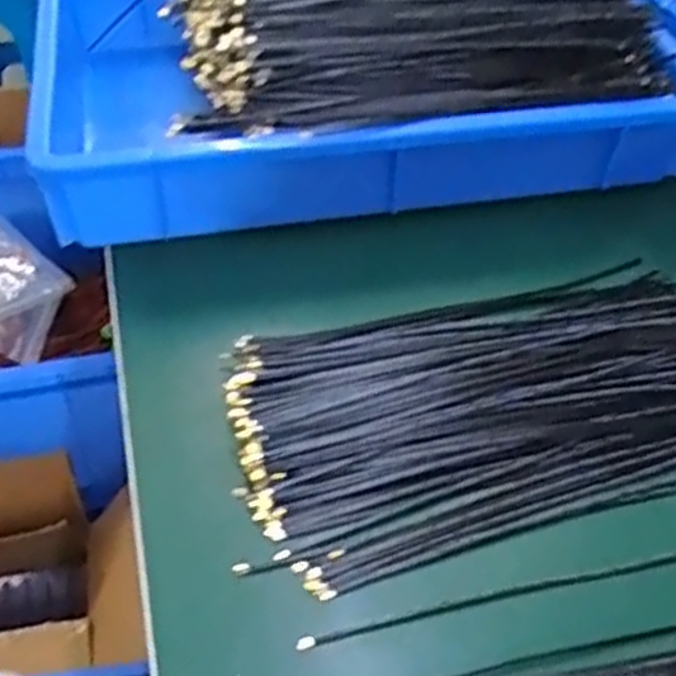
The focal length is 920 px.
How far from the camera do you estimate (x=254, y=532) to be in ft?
1.451

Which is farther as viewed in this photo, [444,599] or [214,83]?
[214,83]

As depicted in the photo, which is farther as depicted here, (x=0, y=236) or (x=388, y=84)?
(x=0, y=236)

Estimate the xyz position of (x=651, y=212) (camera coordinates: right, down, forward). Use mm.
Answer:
(214, -86, 617)

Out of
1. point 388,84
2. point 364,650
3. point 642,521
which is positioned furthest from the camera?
point 388,84

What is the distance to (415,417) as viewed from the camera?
47.2cm

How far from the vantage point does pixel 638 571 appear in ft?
1.407

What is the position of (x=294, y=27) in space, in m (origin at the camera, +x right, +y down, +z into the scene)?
(-0.028, -0.203, 0.591)

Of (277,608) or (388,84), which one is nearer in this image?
(277,608)

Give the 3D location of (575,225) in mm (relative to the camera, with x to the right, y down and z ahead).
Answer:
(161, -76, 613)

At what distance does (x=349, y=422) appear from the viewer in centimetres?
47.0

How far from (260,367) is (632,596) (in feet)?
0.725

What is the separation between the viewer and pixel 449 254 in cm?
60.2

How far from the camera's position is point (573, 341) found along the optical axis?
1.639 ft

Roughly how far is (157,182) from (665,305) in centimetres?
31.1

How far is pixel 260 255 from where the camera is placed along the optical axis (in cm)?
59.7

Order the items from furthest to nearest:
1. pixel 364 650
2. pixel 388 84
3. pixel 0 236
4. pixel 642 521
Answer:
pixel 0 236, pixel 388 84, pixel 642 521, pixel 364 650

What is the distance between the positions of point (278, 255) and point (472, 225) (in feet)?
0.447

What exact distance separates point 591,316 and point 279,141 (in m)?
0.212

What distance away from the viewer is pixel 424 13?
0.600 m

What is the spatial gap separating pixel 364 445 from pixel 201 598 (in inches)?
4.23

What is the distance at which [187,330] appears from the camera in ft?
1.791

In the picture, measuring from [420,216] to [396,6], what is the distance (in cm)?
14.0
